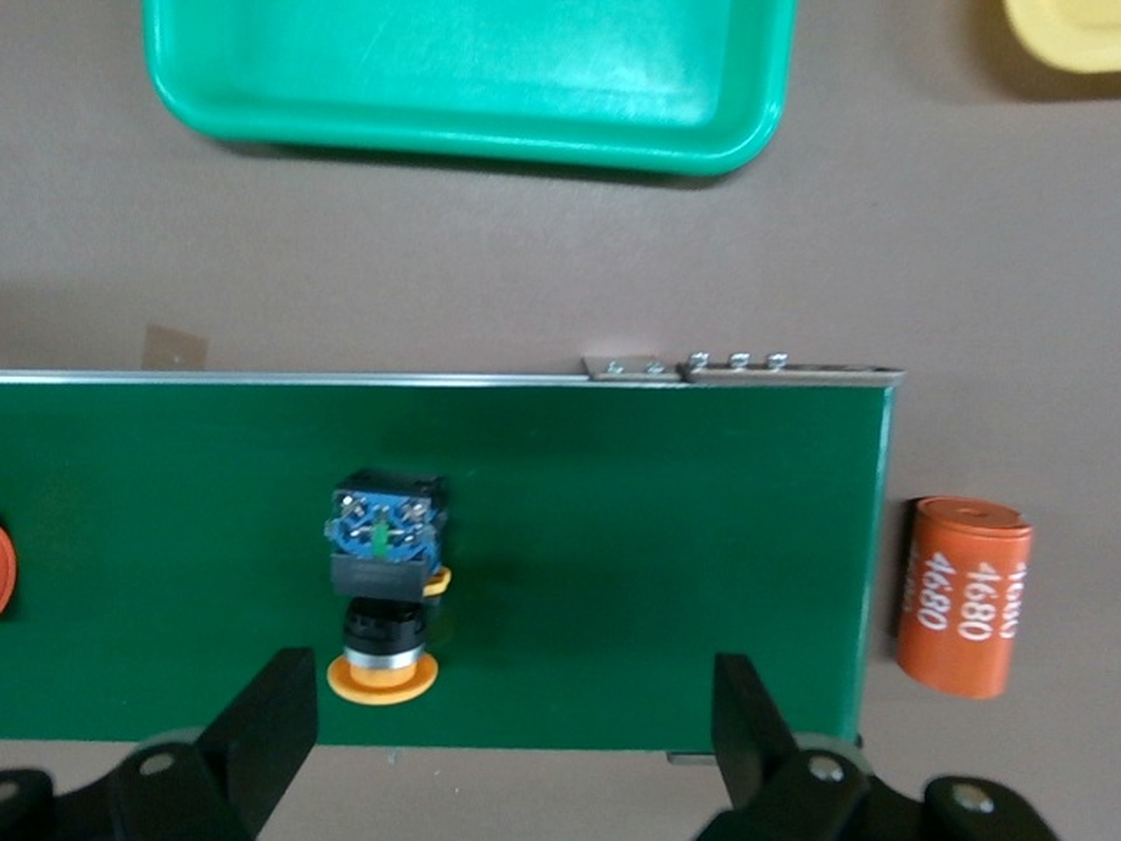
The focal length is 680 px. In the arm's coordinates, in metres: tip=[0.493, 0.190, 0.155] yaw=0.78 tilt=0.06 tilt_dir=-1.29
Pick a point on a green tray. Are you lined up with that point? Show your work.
Green tray: pixel (668, 86)
Going straight down, the gripper lands at: (540, 542)
Gap right in the image ≈ 0.053 m
Gap up in the image ≈ 0.178 m
Image right, in the arm's axes = (cos(yaw), sin(yaw)) = (cos(0.78), sin(0.78)) = (0.711, 0.703)
Image up, in the arm's axes = (-sin(yaw), cos(yaw)) = (-0.703, 0.711)
Move = gap right × image right + gap up × image up = 0.053 × (0.711, 0.703) + 0.178 × (-0.703, 0.711) = (-0.087, 0.164) m
Goal = tip + move = (0.493, 0.190) + (-0.087, 0.164) = (0.406, 0.354) m
Distance to move = √((-0.087)² + 0.164²) = 0.186 m
Lined up (within 0.02 m)? 0.186 ≥ 0.02, so no
